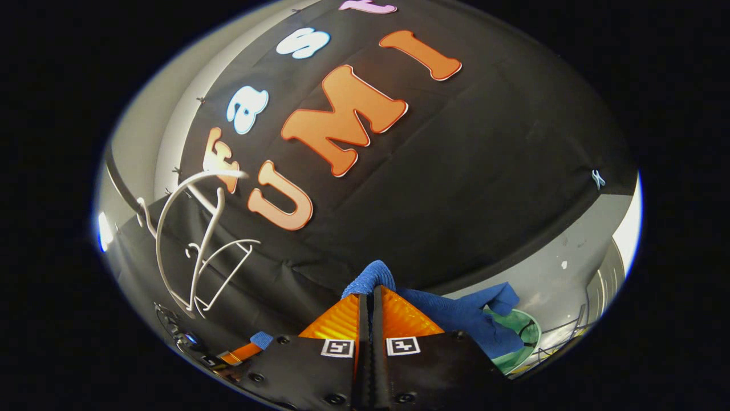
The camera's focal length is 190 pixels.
The spot at (x=462, y=212) appears at a camera distance of 68.0 centimeters.
The spot at (x=506, y=124) appears at a camera distance of 46.0 centimeters.
The spot at (x=305, y=141) appears at a camera distance of 60.5 centimeters.
The spot at (x=247, y=237) appears at a camera distance of 82.0 centimeters.
